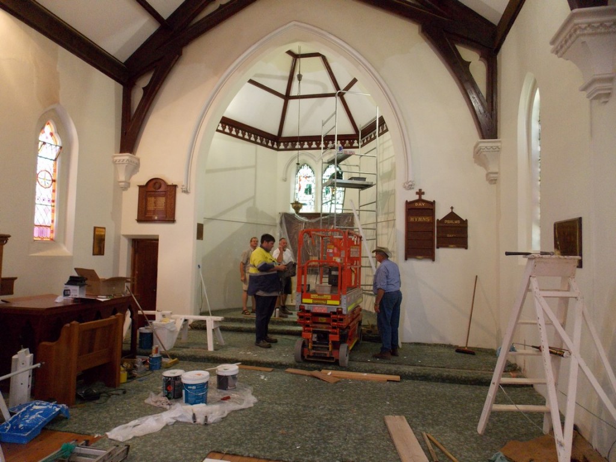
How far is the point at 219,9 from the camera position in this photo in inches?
305

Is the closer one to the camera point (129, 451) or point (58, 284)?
point (129, 451)

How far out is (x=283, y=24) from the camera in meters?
7.63

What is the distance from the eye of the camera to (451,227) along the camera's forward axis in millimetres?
6766

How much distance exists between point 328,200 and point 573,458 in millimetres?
8238

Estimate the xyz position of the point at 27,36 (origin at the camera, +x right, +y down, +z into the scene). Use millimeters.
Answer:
(-3982, -2767, 5965)

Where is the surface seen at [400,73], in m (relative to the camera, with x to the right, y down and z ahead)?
(1.59, -2.71, 7.21)

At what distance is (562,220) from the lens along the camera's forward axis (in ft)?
13.2

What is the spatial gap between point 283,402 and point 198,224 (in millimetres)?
4515

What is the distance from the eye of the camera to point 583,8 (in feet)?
10.4

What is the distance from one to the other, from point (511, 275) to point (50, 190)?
23.3 feet

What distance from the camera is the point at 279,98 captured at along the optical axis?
35.6 feet

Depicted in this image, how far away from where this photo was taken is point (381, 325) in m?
5.80

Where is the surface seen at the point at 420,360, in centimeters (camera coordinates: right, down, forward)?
(153, 176, 569)

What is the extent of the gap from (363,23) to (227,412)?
6632mm

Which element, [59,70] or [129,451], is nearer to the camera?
[129,451]

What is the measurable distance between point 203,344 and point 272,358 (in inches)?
54.6

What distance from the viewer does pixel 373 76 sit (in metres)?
7.27

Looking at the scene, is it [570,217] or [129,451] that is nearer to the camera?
[129,451]

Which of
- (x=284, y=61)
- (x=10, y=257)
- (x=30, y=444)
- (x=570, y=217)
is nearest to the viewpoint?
(x=30, y=444)

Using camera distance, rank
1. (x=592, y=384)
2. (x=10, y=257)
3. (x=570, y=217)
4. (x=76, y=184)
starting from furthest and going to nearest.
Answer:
(x=76, y=184) → (x=10, y=257) → (x=570, y=217) → (x=592, y=384)

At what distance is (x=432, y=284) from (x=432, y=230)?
34.5 inches

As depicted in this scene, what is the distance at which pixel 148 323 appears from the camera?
18.6ft
